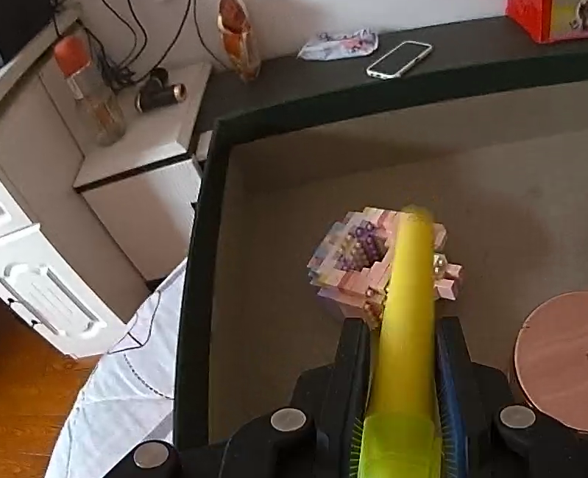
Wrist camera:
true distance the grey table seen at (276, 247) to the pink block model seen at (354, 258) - 5.7 centimeters
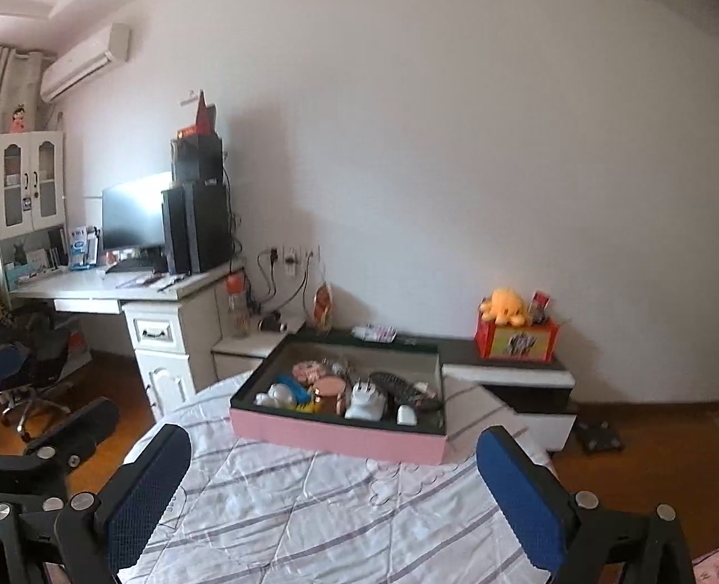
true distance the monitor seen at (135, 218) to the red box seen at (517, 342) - 183.0 centimeters
